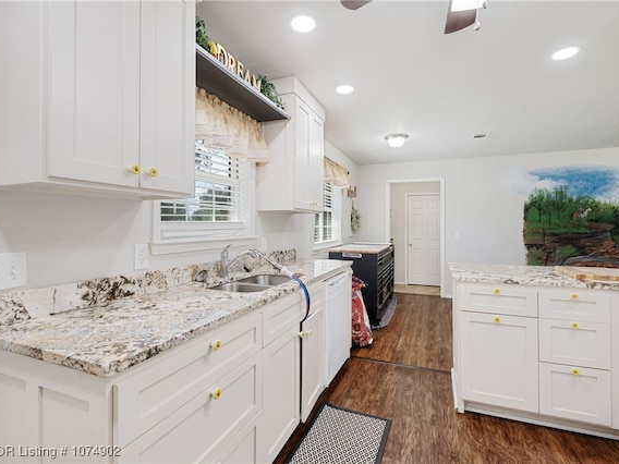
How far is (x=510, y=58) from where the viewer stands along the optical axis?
2.27 meters

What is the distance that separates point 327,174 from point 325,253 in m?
1.03

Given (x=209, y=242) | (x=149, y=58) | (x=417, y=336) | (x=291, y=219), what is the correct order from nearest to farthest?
(x=149, y=58) → (x=209, y=242) → (x=291, y=219) → (x=417, y=336)

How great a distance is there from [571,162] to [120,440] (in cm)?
630

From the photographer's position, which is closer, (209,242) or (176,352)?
(176,352)

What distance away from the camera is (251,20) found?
1.82 m

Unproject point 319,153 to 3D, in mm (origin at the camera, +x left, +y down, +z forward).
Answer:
(-94, -752, 3028)

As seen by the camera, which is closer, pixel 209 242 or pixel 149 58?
pixel 149 58

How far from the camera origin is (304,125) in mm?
2705

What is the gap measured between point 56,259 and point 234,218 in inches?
51.4

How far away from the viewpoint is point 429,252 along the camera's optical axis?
6.63m

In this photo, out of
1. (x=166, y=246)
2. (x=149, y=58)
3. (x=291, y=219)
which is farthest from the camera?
(x=291, y=219)

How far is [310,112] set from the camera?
9.22 feet

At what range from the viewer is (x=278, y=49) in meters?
2.12

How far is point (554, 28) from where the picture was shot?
76.3 inches

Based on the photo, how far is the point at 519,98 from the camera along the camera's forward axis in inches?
118

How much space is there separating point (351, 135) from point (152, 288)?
3.29 m

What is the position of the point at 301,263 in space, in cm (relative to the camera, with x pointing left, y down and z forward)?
(8, 28, 288)

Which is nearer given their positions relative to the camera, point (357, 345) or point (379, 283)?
point (357, 345)

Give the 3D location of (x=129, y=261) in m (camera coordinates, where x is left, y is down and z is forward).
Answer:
(0.85, 0.14, 1.47)

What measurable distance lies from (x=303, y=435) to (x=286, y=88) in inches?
96.4

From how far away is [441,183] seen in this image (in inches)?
221

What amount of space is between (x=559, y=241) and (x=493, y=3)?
4.59 m
